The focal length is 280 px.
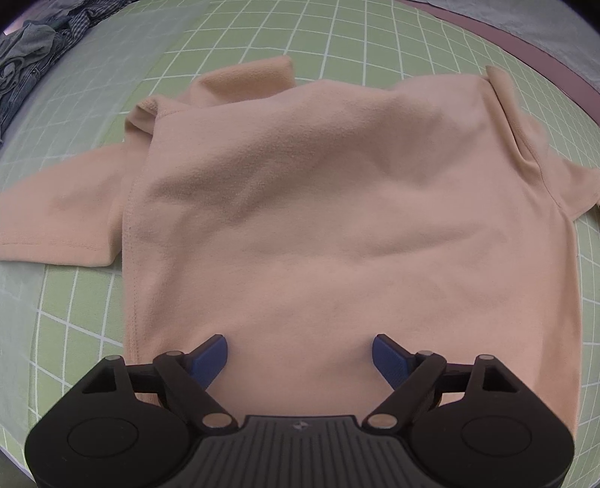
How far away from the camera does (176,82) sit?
7.67 inches

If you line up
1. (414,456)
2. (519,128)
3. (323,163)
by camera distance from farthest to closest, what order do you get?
1. (519,128)
2. (323,163)
3. (414,456)

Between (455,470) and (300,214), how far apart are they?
5.61 inches

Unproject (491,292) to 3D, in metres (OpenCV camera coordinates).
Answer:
(0.138, 0.014, 0.166)

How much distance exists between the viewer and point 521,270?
0.171m

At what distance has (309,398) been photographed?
15.2 centimetres

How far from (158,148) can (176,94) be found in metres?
0.119

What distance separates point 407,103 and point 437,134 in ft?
0.140

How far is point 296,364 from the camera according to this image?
156mm

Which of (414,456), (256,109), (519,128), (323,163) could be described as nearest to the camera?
(414,456)

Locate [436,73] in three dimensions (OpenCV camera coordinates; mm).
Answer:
(145, -211, 214)

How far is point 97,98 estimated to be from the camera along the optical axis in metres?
0.192

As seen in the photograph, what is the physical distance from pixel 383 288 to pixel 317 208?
62mm

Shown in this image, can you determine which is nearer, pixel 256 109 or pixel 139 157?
pixel 256 109

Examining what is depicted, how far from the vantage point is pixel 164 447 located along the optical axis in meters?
0.046

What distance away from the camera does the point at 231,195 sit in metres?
0.136

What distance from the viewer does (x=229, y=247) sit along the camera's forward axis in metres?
0.153

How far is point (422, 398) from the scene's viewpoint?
0.067 meters

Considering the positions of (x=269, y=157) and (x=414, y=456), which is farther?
(x=269, y=157)

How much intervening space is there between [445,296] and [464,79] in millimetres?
195

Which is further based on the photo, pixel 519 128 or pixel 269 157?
pixel 519 128

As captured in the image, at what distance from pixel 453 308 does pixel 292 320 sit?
0.346ft

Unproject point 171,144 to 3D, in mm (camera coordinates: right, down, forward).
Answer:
(-65, -66, 122)
